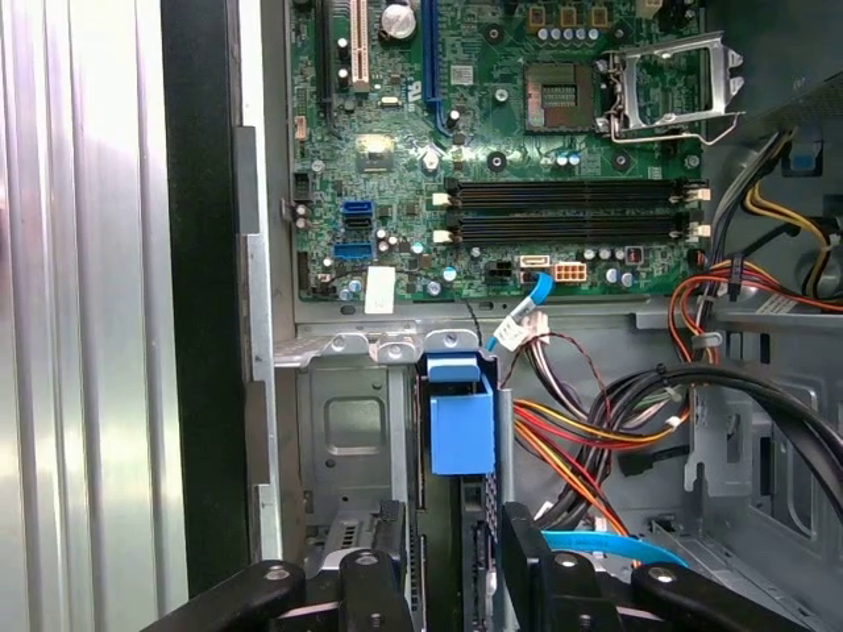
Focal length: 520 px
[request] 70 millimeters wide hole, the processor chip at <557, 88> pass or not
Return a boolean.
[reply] True
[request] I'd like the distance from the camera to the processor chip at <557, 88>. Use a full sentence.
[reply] The camera is separated from the processor chip at <557, 88> by 305 millimeters.
